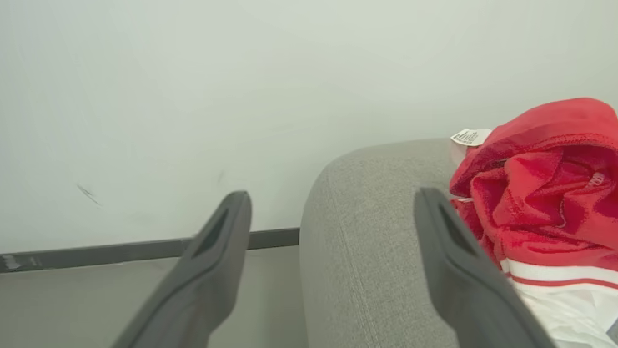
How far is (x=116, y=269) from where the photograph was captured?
0.93 meters

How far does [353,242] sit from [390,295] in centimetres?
8.6

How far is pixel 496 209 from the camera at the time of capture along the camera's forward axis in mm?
275

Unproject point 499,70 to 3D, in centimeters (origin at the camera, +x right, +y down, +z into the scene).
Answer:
(36.7, -19.7, 81.7)

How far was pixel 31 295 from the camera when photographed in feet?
2.82

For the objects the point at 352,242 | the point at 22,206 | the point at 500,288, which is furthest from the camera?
the point at 22,206

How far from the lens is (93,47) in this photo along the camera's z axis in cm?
74.6

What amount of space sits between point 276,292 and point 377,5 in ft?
1.90

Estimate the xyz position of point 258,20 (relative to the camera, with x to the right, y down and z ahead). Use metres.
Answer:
(-0.086, -0.263, 0.748)

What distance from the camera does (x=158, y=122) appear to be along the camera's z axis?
814 mm

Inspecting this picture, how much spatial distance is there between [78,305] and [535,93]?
1025mm

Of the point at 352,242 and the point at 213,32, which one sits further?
the point at 213,32

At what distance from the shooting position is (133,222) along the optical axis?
0.91 metres

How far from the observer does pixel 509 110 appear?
2.807 feet

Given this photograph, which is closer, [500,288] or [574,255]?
[500,288]

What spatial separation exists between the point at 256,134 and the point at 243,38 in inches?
7.04

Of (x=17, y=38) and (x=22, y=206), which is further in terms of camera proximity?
(x=22, y=206)

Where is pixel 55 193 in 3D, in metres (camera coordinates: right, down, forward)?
(-0.528, 0.040, 0.859)

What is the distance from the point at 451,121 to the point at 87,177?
753mm

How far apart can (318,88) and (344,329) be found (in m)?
0.55

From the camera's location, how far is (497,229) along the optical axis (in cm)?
27.3

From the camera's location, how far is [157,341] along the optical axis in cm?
6.8

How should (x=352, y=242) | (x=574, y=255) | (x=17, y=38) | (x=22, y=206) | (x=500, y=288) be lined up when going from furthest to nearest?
(x=22, y=206), (x=17, y=38), (x=352, y=242), (x=574, y=255), (x=500, y=288)
